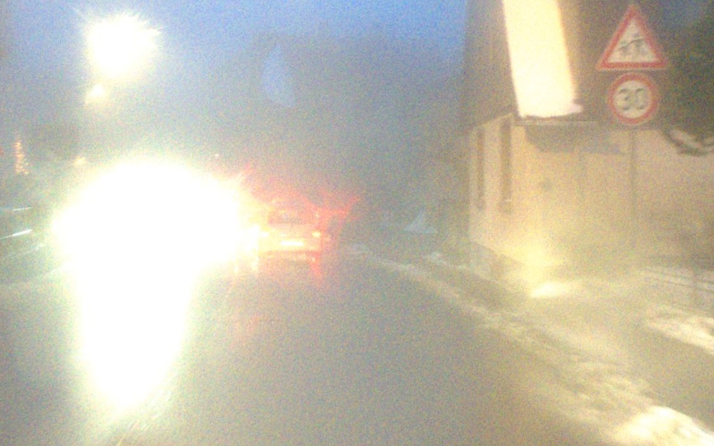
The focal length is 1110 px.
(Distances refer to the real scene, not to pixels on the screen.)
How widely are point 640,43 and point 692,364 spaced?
15.3ft

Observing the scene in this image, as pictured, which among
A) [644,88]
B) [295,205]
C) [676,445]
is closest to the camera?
[676,445]

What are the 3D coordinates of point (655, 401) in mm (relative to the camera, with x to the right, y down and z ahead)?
(2149, 1226, 7904)

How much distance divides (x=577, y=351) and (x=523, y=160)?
640 centimetres

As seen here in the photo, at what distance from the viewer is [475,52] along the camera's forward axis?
22143mm

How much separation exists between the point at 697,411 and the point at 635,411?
54 cm

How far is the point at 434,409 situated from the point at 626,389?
1.51 m

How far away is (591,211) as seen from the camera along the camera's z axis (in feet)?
53.6

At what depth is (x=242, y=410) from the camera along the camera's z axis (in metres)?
8.37

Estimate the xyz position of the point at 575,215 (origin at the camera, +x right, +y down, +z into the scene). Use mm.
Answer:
(3244, -109, 16349)

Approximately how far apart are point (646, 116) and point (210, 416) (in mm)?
7045

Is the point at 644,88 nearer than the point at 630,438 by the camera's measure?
No

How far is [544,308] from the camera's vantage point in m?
14.8

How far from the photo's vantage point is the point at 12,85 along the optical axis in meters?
23.5

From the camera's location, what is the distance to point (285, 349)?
1180 centimetres

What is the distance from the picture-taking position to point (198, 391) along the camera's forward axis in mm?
9282

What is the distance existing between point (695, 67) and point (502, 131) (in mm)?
7799

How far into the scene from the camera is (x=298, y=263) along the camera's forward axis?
2682 centimetres

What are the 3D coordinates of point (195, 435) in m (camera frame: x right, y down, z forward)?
(-1.06, 1.34, 7.47)

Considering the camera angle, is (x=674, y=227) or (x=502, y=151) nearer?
(x=674, y=227)

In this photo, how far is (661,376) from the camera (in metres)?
8.82

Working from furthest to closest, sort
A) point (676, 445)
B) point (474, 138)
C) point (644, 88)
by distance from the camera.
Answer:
1. point (474, 138)
2. point (644, 88)
3. point (676, 445)
